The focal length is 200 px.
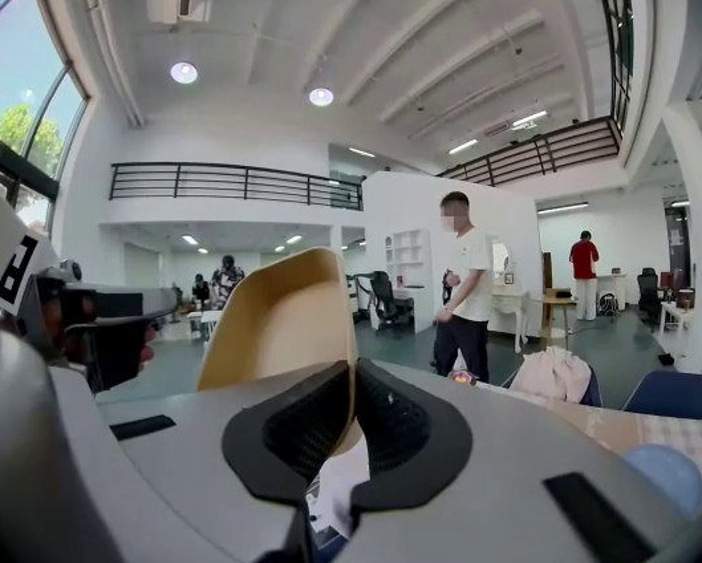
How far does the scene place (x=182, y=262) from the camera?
5822mm

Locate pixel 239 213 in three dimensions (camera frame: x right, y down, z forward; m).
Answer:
(-2.324, -1.386, 3.681)

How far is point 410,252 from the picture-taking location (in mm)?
3820

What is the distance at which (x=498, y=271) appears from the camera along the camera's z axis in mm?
2593

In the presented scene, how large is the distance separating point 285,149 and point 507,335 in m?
6.047

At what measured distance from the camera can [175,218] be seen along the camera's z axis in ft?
10.041

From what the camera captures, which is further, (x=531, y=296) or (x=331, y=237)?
(x=331, y=237)

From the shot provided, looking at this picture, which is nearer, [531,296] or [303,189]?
[531,296]

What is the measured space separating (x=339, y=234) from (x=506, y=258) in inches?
143.25

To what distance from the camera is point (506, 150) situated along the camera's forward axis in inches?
125.18

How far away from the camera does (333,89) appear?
420.4cm

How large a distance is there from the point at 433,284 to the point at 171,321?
7582 mm

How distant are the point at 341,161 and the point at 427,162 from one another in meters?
3.415

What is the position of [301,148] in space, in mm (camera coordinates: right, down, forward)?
(-1290, -3448, 4455)

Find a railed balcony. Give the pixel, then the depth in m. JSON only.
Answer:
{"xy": [230, 178], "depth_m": 3.652}

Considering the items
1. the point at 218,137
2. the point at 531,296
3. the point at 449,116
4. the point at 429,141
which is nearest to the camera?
the point at 531,296

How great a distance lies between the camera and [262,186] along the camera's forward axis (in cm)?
400.3

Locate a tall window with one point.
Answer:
[17,100]

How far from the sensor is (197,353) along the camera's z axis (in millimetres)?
2844
